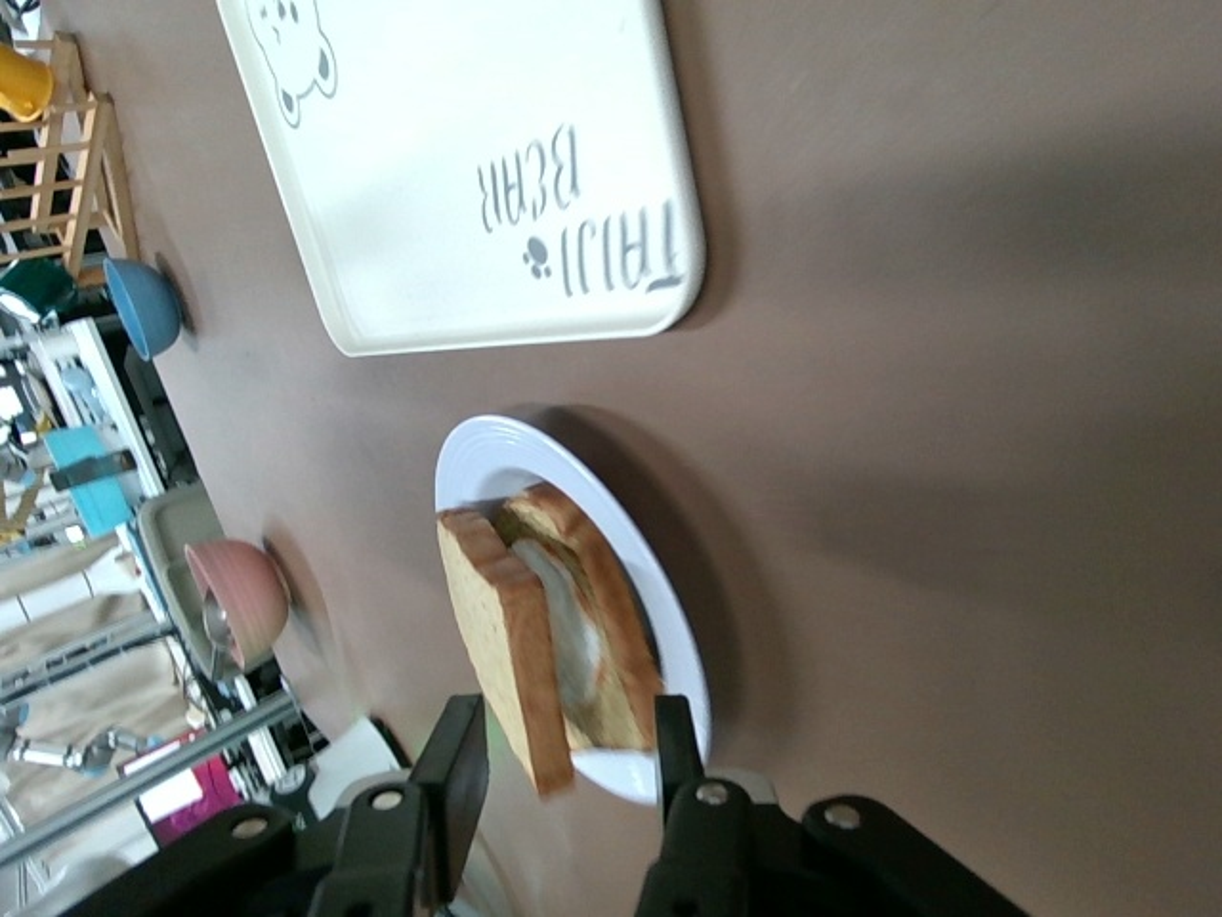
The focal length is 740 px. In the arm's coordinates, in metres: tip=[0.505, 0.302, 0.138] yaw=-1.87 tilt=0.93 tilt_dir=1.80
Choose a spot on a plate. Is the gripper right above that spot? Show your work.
Plate: at (493, 457)
Where the gripper would land: (899, 499)
Error right in the image ≈ -0.201 m
Error up in the image ≈ -0.058 m (measured in the arm's xy plane; from this camera angle, the point appears above the landing spot)
Image right, in the arm's axes = (cos(yaw), sin(yaw)) = (cos(-1.87), sin(-1.87)) = (-0.295, -0.956)
Image up, in the arm's axes = (-sin(yaw), cos(yaw)) = (0.956, -0.295)
Move = error right × image right + error up × image up = -0.201 × (-0.295, -0.956) + (-0.058) × (0.956, -0.295) = (0.004, 0.209) m
New position = tip + move = (0.505, 0.302) + (0.004, 0.209) = (0.509, 0.511) m
Length of the move = √(0.004² + 0.209²) = 0.209 m
Lined up (within 0.02 m)? 0.209 ≥ 0.02, so no
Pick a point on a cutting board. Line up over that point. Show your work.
Cutting board: at (482, 163)
Where the gripper would land: (899, 499)
Error right in the image ≈ -0.230 m
Error up in the image ≈ 0.080 m
Image right, in the arm's axes = (cos(yaw), sin(yaw)) = (cos(-1.87), sin(-1.87)) = (-0.295, -0.956)
Image up, in the arm's axes = (-sin(yaw), cos(yaw)) = (0.956, -0.295)
Move = error right × image right + error up × image up = -0.230 × (-0.295, -0.956) + 0.080 × (0.956, -0.295) = (0.144, 0.196) m
New position = tip + move = (0.505, 0.302) + (0.144, 0.196) = (0.649, 0.498) m
Length of the move = √(0.144² + 0.196²) = 0.243 m
Lined up to begin with (within 0.02 m)? 0.243 ≥ 0.02, so no
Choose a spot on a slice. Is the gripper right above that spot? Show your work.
Slice: at (499, 600)
Where the gripper would land: (899, 499)
Error right in the image ≈ -0.126 m
Error up in the image ≈ -0.078 m
Image right, in the arm's axes = (cos(yaw), sin(yaw)) = (cos(-1.87), sin(-1.87)) = (-0.295, -0.956)
Image up, in the arm's axes = (-sin(yaw), cos(yaw)) = (0.956, -0.295)
Move = error right × image right + error up × image up = -0.126 × (-0.295, -0.956) + (-0.078) × (0.956, -0.295) = (-0.037, 0.143) m
New position = tip + move = (0.505, 0.302) + (-0.037, 0.143) = (0.468, 0.445) m
Length of the move = √((-0.037)² + 0.143²) = 0.148 m
Lined up (within 0.02 m)? 0.148 ≥ 0.02, so no
